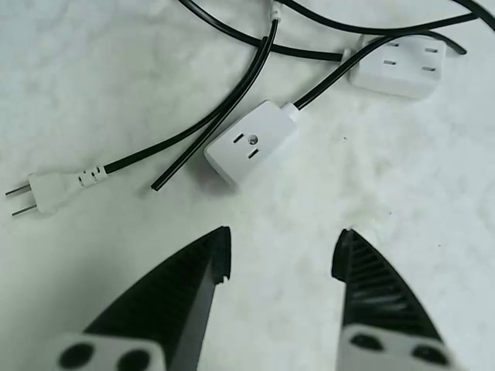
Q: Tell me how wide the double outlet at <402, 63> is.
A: 42 millimetres
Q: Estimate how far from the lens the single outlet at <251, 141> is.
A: 187 millimetres
